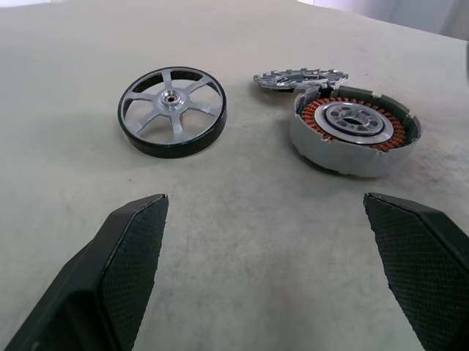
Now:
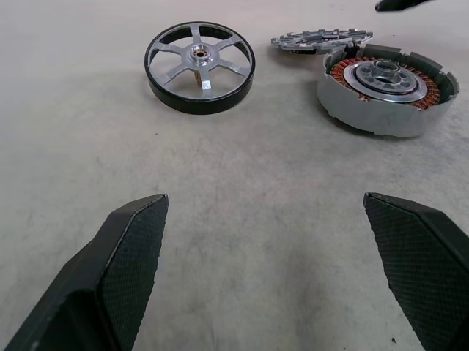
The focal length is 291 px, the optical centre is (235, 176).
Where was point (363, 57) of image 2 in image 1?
[337, 97]
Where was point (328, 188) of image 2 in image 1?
[300, 233]
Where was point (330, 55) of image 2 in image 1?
[304, 96]
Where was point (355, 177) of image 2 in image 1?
[327, 221]
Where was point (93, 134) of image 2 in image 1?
[64, 182]
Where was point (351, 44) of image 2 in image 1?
[325, 86]
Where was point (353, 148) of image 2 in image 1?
[326, 189]
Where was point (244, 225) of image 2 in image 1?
[214, 277]
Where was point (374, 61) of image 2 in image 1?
[346, 102]
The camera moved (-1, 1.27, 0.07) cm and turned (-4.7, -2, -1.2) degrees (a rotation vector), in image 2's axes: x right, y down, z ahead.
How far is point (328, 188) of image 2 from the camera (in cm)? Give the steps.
Same point in image 1: (300, 233)
Lens distortion: small
Without the rotation = (300, 233) rotated by (4.7, 2, 1.2) degrees = (309, 210)
Shift in y = 210 − 188 = 22 px
Pixels from centre = 210 − 176 = 34 px
Depth = (focal length × move down − pixels from centre × move ahead) ÷ shift = (291 × 1.27 − 34 × 0.07) ÷ 22 = (369.57 − 2.38) ÷ 22 = 367.19 ÷ 22 = 16.7 cm
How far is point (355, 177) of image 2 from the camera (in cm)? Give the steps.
Same point in image 1: (327, 221)
Lens distortion: small
Without the rotation = (327, 221) rotated by (4.7, 2, 1.2) degrees = (337, 199)
Shift in y = 199 − 177 = 22 px
Pixels from centre = 199 − 176 = 23 px
Depth = (focal length × move down − pixels from centre × move ahead) ÷ shift = (291 × 1.27 − 23 × 0.07) ÷ 22 = (369.57 − 1.61) ÷ 22 = 367.96 ÷ 22 = 16.7 cm
